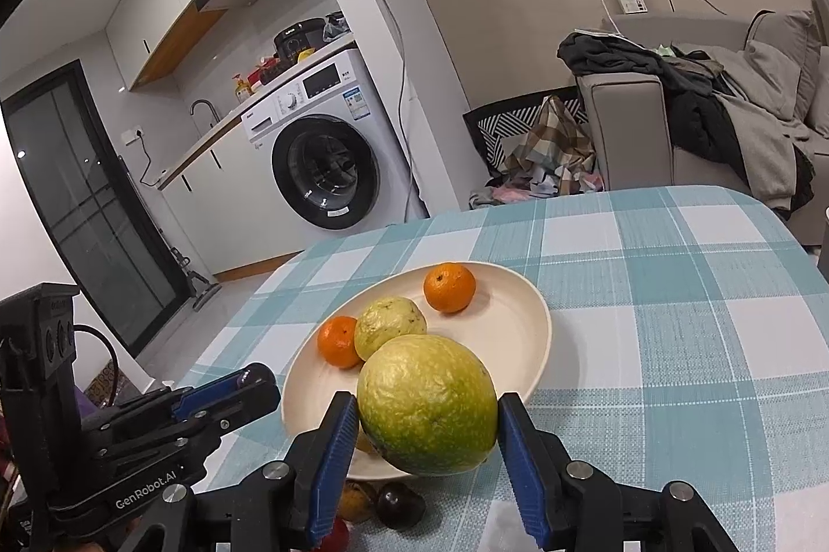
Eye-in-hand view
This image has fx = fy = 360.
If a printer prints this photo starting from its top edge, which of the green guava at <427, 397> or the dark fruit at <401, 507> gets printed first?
the green guava

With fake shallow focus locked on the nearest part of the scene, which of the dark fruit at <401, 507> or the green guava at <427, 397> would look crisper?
the green guava

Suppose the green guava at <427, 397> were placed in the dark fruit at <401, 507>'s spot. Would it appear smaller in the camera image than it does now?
yes

